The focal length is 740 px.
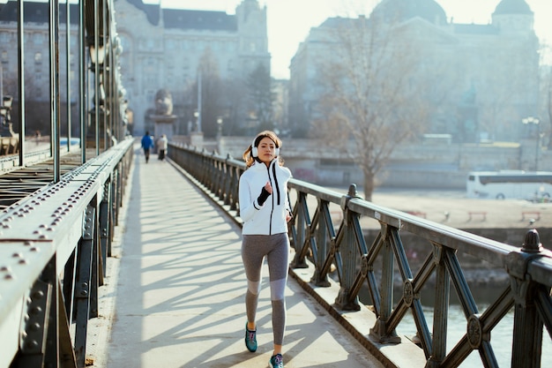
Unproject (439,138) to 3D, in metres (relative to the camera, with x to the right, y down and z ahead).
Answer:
(16.81, -4.71, 76.50)

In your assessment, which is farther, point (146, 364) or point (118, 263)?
point (118, 263)

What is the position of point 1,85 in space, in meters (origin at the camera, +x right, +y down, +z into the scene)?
(-2.56, -0.92, 6.95)

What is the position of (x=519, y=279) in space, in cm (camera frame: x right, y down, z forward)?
(99, 39, 303)

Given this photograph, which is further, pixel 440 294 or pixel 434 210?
pixel 434 210

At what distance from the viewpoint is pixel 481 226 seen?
3447 centimetres

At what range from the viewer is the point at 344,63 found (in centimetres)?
5297

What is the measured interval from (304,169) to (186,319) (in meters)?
62.7

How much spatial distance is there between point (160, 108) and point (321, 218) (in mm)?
40699

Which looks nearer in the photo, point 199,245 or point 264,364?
point 264,364

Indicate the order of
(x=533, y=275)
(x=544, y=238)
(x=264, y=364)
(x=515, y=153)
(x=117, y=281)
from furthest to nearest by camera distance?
(x=515, y=153), (x=544, y=238), (x=117, y=281), (x=264, y=364), (x=533, y=275)

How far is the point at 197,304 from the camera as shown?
249 inches

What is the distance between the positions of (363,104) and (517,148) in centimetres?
3319

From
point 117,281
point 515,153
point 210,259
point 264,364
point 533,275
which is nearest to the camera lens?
point 533,275

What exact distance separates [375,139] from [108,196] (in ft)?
126

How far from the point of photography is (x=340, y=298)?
6.03 meters

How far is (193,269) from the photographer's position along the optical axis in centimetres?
787

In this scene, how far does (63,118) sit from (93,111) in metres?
20.3

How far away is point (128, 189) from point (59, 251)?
16.0 meters

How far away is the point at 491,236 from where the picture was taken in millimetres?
33750

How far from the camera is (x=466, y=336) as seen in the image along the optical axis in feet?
11.6

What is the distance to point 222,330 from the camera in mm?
5508

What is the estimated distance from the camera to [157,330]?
5473mm
